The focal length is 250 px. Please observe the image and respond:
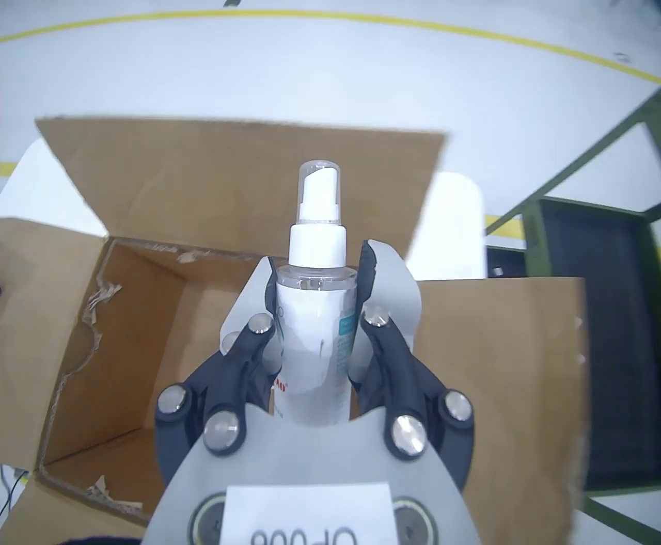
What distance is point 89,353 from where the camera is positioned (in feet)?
0.81

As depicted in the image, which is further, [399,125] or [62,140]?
[399,125]

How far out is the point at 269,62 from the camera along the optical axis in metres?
1.43

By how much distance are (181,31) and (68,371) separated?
2236 mm

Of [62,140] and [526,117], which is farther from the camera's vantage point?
[526,117]

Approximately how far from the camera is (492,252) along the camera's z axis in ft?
2.97

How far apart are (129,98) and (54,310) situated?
1.75 m

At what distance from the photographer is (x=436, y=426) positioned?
0.07m

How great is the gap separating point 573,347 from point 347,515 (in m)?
0.19

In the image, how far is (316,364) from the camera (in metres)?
0.11

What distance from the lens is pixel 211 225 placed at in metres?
0.22

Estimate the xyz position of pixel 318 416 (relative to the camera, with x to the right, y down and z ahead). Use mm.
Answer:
(-1, 73, 119)

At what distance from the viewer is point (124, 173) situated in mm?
194

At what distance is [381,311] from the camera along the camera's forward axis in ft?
0.30

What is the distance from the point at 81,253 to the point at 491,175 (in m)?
1.50

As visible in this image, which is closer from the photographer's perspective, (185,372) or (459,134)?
(185,372)

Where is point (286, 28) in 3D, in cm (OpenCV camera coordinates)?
(-22.1, -154.1, 151.9)

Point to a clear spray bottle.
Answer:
(316, 310)
